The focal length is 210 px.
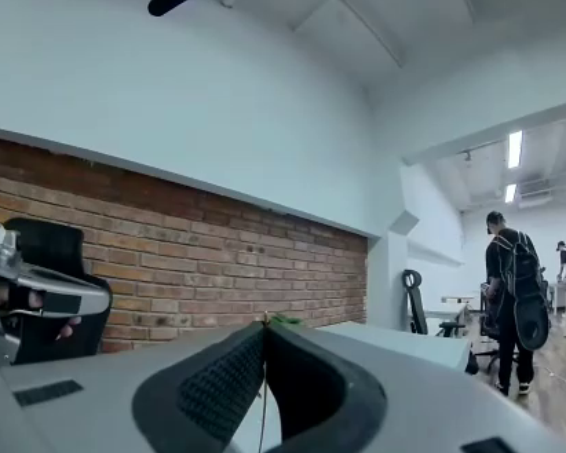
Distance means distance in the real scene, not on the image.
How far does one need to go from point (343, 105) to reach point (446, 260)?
12.198 ft

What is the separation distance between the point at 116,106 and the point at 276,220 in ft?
3.059

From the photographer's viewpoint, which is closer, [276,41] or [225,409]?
[225,409]

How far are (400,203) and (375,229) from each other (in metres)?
0.302

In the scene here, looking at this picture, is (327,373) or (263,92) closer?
(327,373)

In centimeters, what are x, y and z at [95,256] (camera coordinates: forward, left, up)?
(60.9, 69.5, -12.0)

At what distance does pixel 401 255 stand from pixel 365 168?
83.5 centimetres

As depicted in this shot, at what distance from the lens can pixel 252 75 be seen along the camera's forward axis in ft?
3.401

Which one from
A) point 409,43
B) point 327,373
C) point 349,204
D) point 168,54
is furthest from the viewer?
point 409,43

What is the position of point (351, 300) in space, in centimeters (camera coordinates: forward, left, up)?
(151.1, -52.6, -56.8)

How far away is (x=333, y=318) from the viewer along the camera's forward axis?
135.7 cm

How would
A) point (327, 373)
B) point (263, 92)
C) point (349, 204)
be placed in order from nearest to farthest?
point (327, 373), point (263, 92), point (349, 204)

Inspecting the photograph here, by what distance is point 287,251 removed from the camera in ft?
3.880

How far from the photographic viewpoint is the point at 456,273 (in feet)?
13.698

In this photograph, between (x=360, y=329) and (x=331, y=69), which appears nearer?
(x=360, y=329)

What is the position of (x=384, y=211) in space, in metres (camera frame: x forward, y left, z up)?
(1.662, -0.860, 0.123)

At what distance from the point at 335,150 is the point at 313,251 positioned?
729 millimetres

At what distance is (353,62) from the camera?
5.748 feet

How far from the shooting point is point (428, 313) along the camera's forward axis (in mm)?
1720

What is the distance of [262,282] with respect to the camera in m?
1.051

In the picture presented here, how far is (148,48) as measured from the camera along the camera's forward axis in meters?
0.671

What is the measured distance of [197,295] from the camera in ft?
2.755

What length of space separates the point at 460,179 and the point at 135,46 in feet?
17.126
